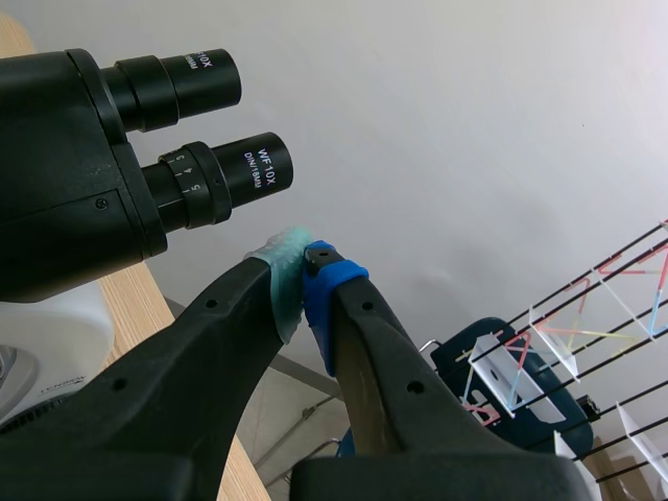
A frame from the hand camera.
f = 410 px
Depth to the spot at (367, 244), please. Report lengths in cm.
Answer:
130.3 centimetres
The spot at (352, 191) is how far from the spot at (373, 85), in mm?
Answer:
303 millimetres
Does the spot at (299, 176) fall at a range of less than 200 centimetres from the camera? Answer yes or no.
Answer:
Yes
